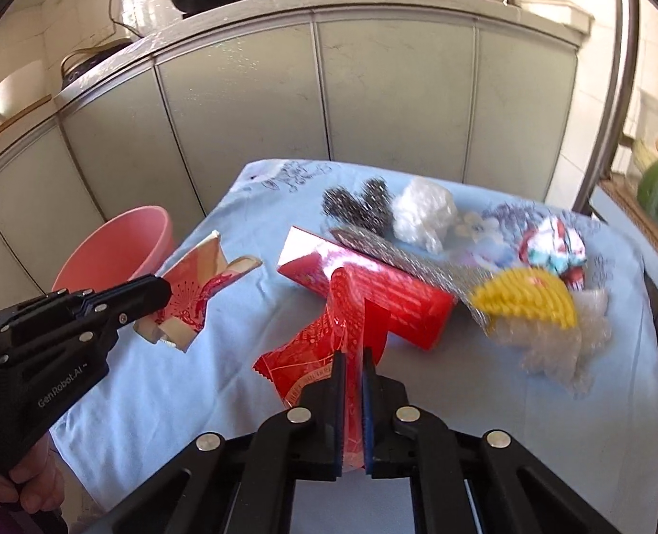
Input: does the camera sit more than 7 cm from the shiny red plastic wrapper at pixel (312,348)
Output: yes
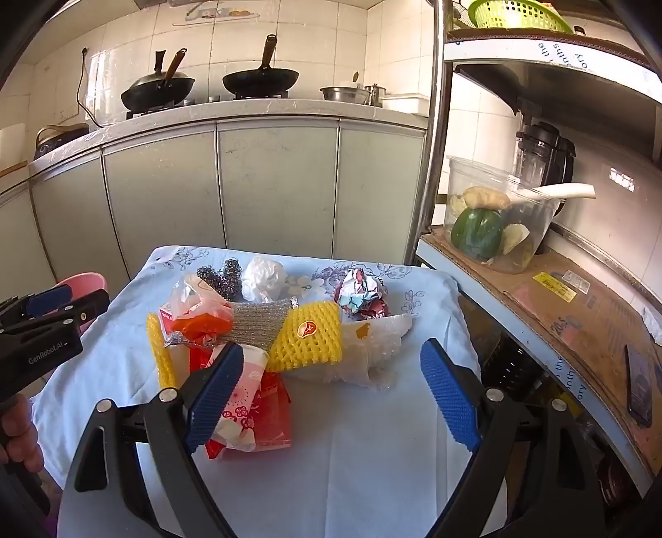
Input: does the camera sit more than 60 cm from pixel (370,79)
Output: yes
